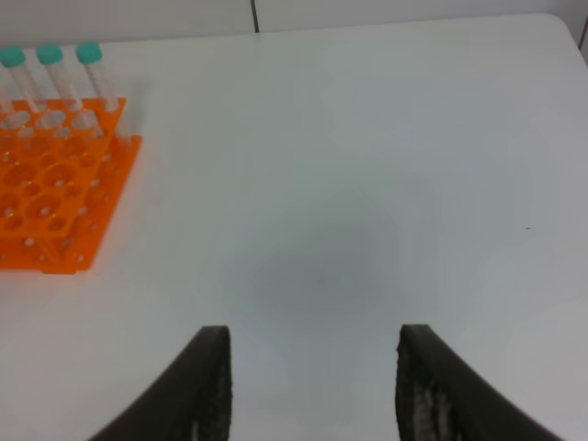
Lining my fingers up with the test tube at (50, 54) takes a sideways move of 8 in to the left.
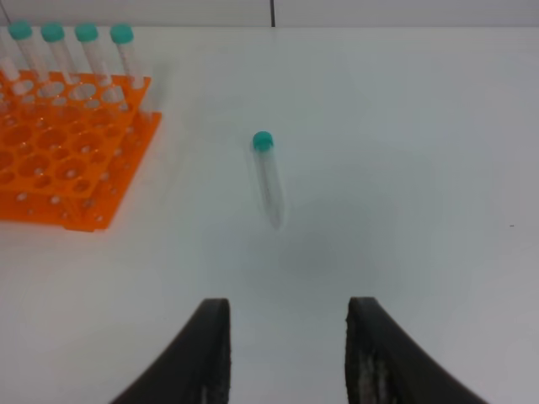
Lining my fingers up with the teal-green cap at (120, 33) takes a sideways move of 5 in to the left.
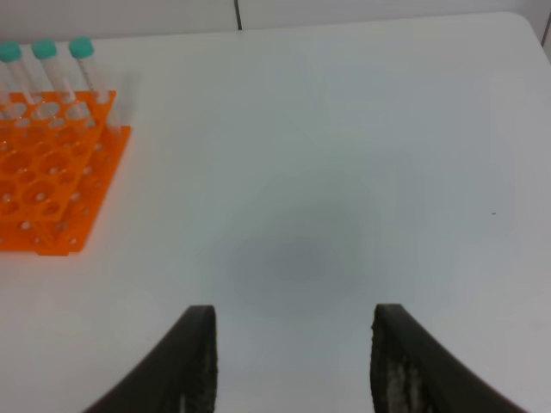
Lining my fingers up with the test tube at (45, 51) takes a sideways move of 8 in to the left.
